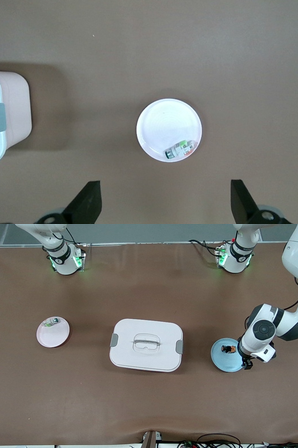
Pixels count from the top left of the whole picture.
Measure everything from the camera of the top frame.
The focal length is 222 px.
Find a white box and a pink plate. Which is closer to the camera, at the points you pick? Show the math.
White box: pixel (11, 112), depth ≈ 53.5 cm
Pink plate: pixel (167, 123), depth ≈ 63.4 cm
Comparison: 53.5 < 63.4
Closer: white box
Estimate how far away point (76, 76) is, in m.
0.62
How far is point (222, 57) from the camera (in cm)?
60.5
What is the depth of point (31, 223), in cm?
69.2
